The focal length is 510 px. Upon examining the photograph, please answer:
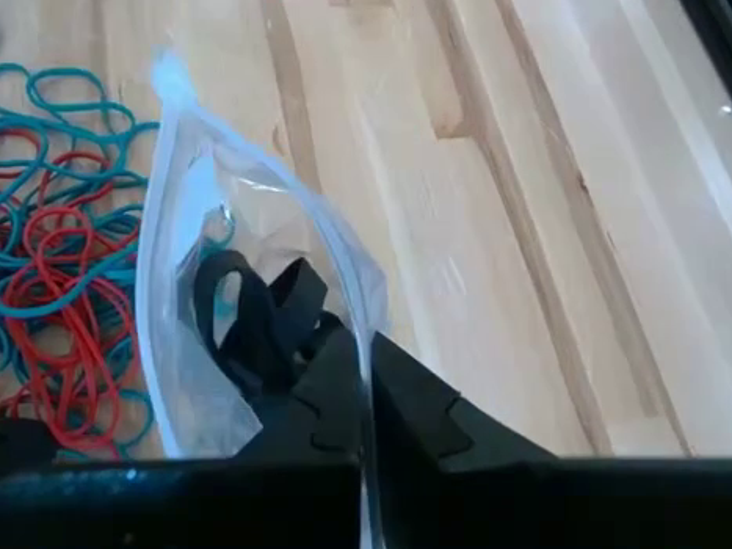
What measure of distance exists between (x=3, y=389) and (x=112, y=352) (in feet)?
0.15

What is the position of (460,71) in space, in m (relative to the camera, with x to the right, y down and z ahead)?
(0.058, -0.128, 0.327)

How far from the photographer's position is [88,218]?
0.22 meters

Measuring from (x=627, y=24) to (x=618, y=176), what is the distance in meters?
0.13

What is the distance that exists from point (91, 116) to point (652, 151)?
1.111 feet

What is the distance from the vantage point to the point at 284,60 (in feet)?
0.97

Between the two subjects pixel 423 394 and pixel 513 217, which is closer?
pixel 423 394

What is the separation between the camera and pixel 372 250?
270mm

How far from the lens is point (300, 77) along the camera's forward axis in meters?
0.29

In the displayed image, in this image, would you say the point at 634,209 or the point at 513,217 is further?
the point at 634,209

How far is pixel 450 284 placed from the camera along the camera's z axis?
0.28 meters

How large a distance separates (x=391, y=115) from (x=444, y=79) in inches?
1.87

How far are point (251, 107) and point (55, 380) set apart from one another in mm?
173

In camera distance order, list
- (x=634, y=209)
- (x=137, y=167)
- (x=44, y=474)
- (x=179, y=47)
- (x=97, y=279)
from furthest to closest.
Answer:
(x=634, y=209), (x=179, y=47), (x=137, y=167), (x=97, y=279), (x=44, y=474)

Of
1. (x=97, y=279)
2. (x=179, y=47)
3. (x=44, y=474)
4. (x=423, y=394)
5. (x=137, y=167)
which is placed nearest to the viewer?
(x=44, y=474)

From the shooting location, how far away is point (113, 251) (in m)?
0.22

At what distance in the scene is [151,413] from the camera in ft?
0.70

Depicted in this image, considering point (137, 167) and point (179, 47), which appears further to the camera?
point (179, 47)

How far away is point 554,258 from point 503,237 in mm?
31

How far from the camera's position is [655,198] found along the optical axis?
1.088 feet

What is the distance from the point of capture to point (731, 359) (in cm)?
30.5

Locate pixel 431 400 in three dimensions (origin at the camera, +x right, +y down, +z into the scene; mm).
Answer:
(9, 18, 75)

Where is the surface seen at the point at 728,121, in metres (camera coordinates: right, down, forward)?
(0.244, -0.104, 0.370)
